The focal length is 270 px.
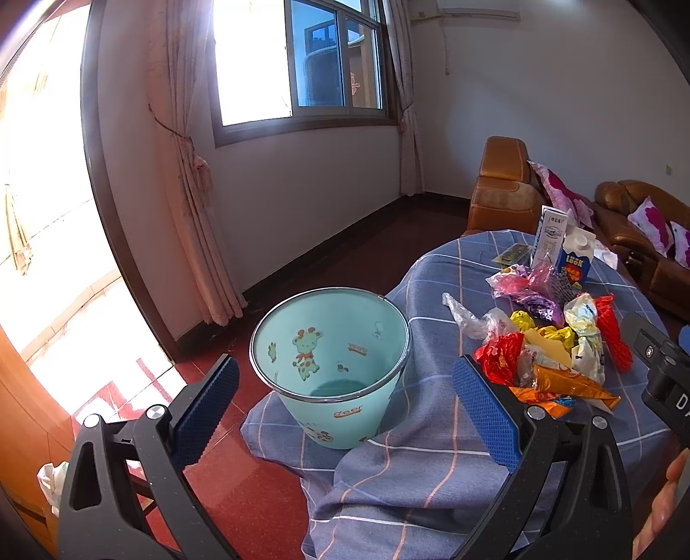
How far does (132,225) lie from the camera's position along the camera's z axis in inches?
29.67

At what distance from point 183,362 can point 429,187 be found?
2.697 metres

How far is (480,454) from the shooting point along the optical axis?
0.681 ft

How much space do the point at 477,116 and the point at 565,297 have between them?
8.188 feet

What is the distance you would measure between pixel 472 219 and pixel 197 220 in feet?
4.033

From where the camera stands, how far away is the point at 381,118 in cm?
198.8

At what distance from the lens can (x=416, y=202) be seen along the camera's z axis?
2.694m

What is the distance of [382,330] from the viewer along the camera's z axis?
439 millimetres

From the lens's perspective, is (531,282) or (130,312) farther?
(130,312)

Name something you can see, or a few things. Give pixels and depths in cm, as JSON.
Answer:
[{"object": "checked tablecloth", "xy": [432, 431], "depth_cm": 24.8}, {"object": "mint bin", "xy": [329, 365], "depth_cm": 52.9}]

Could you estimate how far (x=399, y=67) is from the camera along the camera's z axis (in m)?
1.813

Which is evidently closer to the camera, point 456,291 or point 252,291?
point 456,291

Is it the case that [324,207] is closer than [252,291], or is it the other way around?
[252,291]

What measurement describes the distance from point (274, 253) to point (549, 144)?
2.614 meters

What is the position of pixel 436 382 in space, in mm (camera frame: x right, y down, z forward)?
(101, 111, 272)

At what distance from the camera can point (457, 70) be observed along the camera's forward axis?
1.800 metres

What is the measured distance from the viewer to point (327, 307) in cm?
46.2

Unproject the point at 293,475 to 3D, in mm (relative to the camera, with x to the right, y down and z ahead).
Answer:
(-165, 606, 664)
